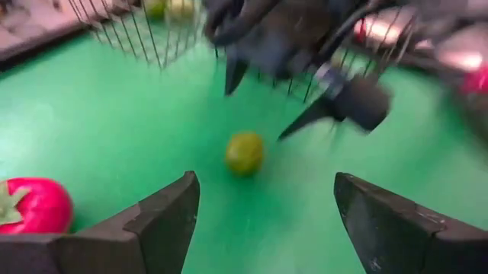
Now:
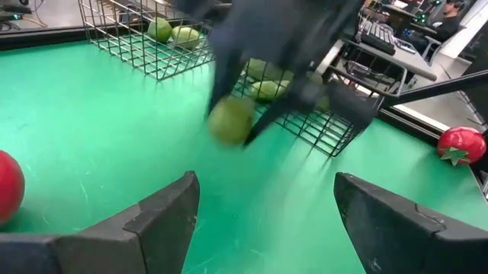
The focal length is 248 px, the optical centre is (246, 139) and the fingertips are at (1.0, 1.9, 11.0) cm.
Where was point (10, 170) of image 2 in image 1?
[58, 193]
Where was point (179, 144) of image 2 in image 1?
[190, 133]
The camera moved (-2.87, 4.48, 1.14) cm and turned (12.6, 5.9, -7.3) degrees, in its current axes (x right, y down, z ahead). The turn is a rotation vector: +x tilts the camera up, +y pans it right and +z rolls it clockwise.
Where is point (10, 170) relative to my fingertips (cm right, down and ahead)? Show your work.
In image 1: (58, 193)
Lens distortion: small
Without the rotation = (58, 193) rotated by (-12.6, -5.9, 7.3) degrees = (-12, 231)
Parallax in y = 231 − 170 = 61 px
Pixels from centre = 231 − 139 = 92 px
Depth = (focal length × move down − pixels from centre × move ahead) / parallax = (248 × 4.48 − 92 × 1.14) / 61 = (1111.04 − 104.88) / 61 = 1006.16 / 61 = 16.5 cm
Right of the camera ≈ -15.9 cm
Down from the camera ≈ 2.1 cm
From the fingertips = (right, down, depth) − fingertips = (-15.9, 2.1, 16.5) − (1.0, 1.9, 11.0) = (-16.9, 0.2, 5.5) cm
If I closed now, would that point be between the fingertips? no
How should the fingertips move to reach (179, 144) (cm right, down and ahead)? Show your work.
In image 1: (190, 133)
Lens distortion: small
Without the rotation = (190, 133) rotated by (-12.6, -5.9, 7.3) degrees = (159, 180)
Parallax in y = 180 − 144 = 36 px
Pixels from centre = 180 − 139 = 41 px
Depth = (focal length × move down − pixels from centre × move ahead) / parallax = (248 × 4.48 − 41 × 1.14) / 36 = (1111.04 − 46.74) / 36 = 1064.3 / 36 = 29.6 cm
Right of the camera = (x − centre x) × depth / focal length = (179 − 246) × 29.6 / 248 = -8.0 cm
Down from the camera = (y − centre y) × depth / focal length = (144 − 139) × 29.6 / 248 = 0.6 cm
From the fingertips = (right, down, depth) − fingertips = (-8.0, 0.6, 29.6) − (1.0, 1.9, 11.0) = (-9.0, -1.3, 18.6) cm
If I closed now, would that point be between the fingertips? no
